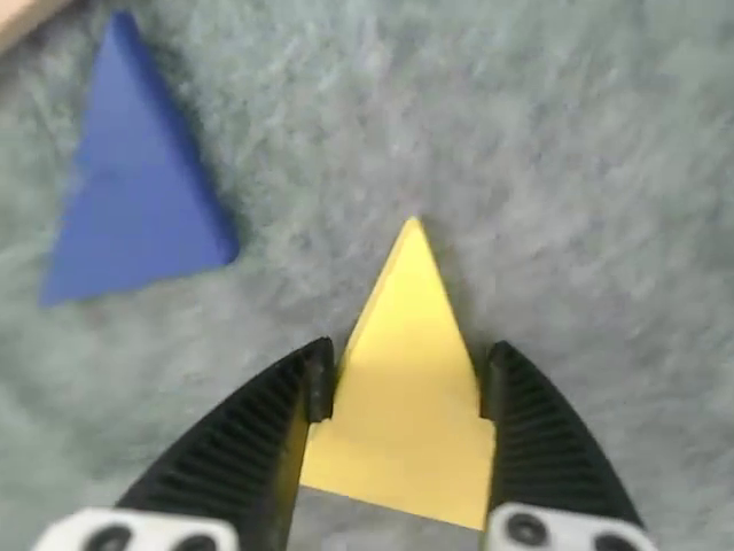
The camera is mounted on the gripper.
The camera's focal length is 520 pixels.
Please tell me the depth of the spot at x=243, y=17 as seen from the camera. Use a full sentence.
In this image, the depth of the spot at x=243, y=17 is roughly 9.3 cm.
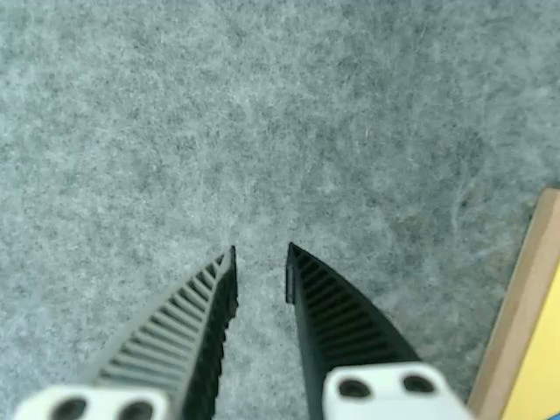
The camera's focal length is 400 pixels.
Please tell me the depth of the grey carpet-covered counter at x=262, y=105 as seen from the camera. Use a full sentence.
In this image, the depth of the grey carpet-covered counter at x=262, y=105 is roughly 13.9 cm.
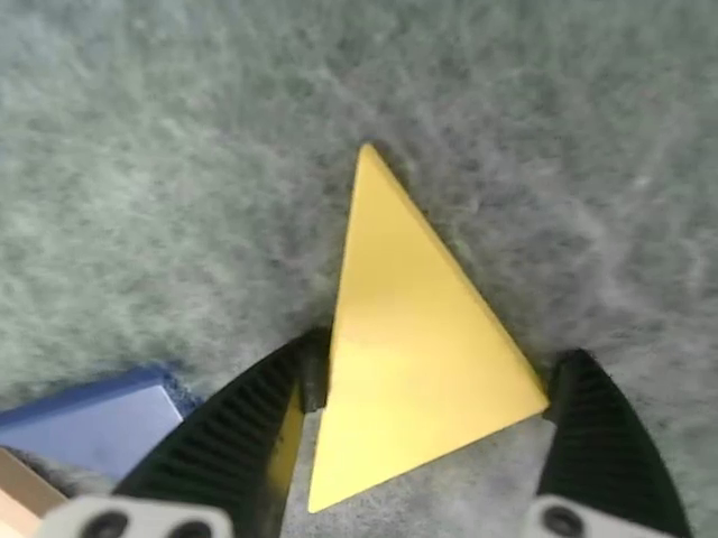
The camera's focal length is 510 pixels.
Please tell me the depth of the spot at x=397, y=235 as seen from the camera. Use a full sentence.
In this image, the depth of the spot at x=397, y=235 is roughly 9.9 cm.
